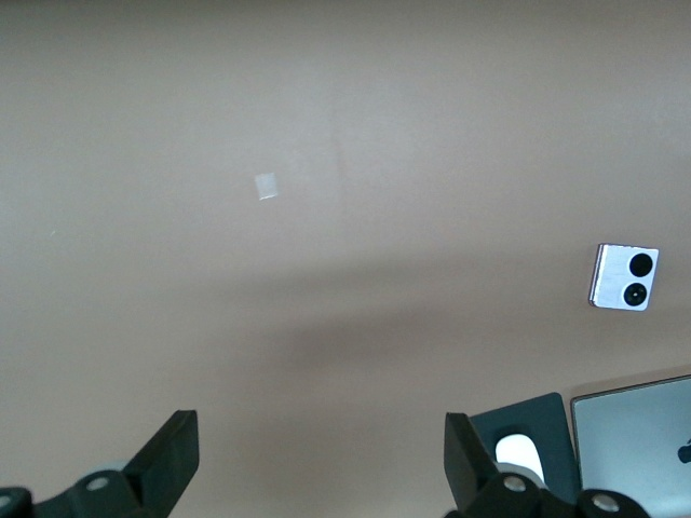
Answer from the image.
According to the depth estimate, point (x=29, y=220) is 53.0 centimetres from the camera.
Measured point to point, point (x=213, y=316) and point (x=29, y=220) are 26.1 centimetres apart.
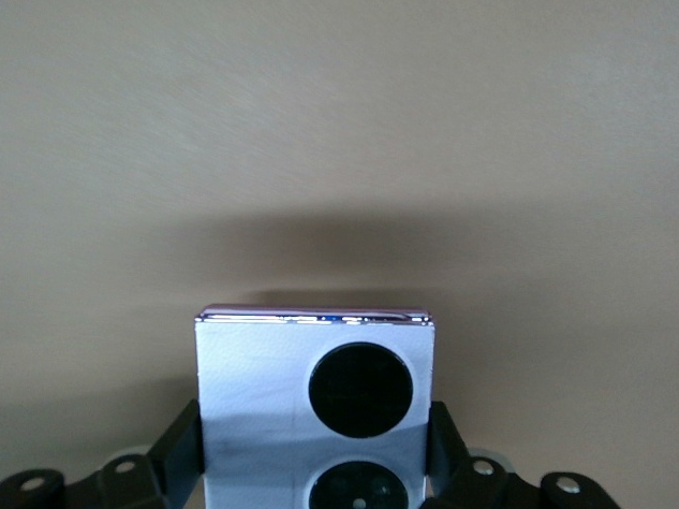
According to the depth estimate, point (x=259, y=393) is 13.0 centimetres from the camera.
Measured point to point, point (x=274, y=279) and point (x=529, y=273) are 11.8 centimetres apart.
